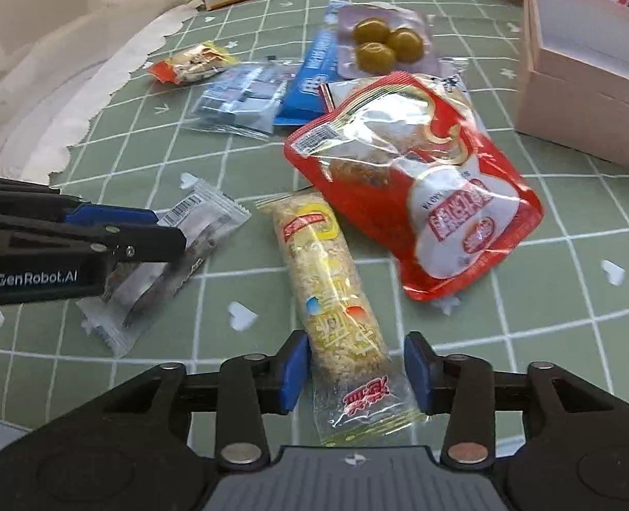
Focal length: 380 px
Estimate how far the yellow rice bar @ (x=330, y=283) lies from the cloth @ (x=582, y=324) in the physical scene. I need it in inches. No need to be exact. Roughly 5 in in a straight line.
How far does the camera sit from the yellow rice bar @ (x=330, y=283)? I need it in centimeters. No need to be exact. It's 16 cm away.
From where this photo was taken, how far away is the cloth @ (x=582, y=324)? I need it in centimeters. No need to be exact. About 15 cm.
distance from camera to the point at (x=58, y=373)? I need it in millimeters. 184 mm, roughly.
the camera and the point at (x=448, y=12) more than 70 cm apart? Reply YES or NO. NO.
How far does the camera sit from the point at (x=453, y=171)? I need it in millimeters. Approximately 163 mm.
